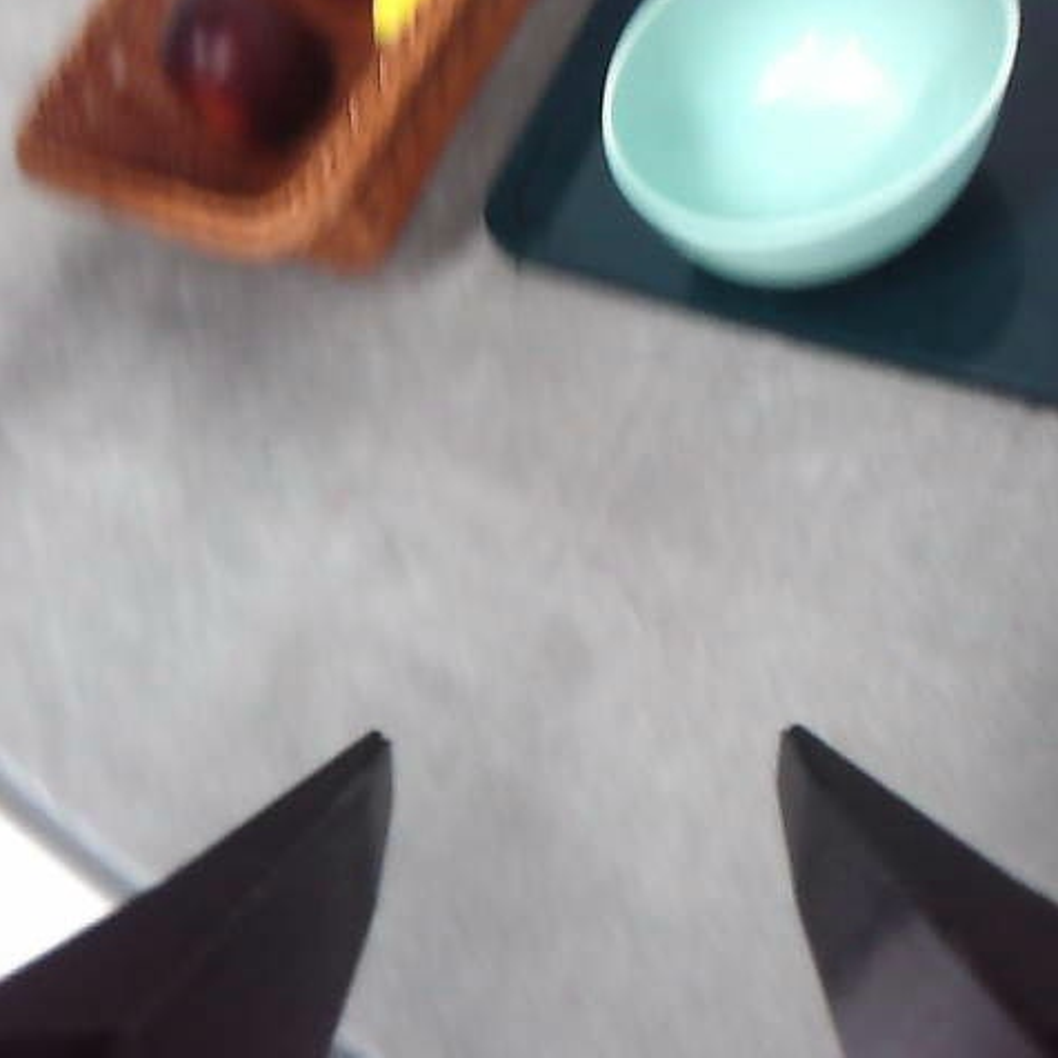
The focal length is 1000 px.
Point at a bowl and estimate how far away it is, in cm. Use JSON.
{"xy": [807, 125], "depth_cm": 35.3}
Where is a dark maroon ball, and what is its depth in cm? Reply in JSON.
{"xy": [241, 54], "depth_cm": 41.0}
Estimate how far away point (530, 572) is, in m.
0.334
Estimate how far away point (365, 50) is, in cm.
45.4
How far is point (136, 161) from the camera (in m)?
0.462
